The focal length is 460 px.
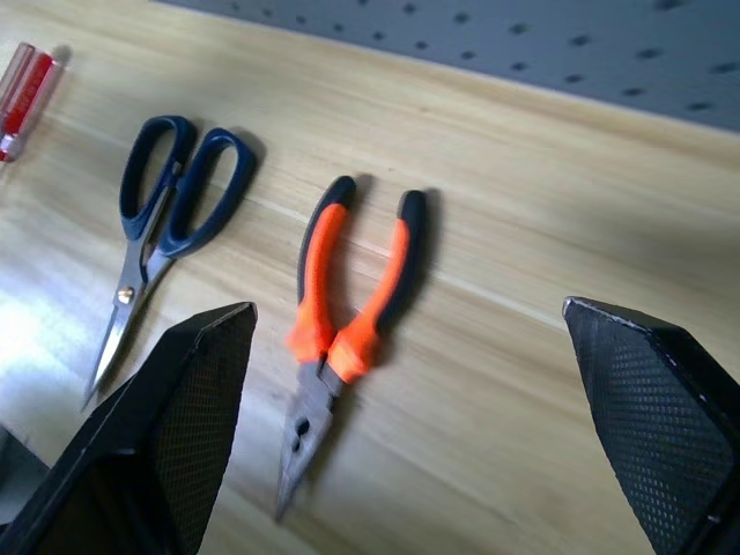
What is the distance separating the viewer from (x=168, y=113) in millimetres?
287

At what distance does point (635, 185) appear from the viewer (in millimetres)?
193

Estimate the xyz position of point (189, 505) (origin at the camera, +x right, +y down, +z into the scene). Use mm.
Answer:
(-26, 35, 68)

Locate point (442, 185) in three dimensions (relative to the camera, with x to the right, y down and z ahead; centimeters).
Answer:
(3.8, -4.4, 22.0)

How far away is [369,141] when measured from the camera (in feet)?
0.780

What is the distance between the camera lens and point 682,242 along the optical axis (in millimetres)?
183

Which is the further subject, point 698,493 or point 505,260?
point 505,260

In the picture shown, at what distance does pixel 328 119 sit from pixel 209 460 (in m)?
0.208

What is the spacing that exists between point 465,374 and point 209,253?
15.4cm

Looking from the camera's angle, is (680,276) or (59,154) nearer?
(680,276)

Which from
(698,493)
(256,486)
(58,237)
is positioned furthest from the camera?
(58,237)

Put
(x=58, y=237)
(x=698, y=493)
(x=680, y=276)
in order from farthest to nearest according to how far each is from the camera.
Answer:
(x=58, y=237), (x=680, y=276), (x=698, y=493)

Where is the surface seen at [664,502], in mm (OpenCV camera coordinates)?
(46, 35, 69)

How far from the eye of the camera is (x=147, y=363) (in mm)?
69

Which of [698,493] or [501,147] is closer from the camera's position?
[698,493]

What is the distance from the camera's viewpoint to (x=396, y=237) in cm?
21.1

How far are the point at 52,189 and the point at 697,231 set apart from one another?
374 millimetres

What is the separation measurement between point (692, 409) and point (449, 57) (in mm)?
207

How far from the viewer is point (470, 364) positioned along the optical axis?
20.0cm

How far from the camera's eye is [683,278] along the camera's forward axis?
7.10 inches

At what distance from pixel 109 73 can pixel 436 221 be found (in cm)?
25.8

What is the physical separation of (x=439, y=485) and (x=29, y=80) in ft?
1.260

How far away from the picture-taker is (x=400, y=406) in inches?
8.12
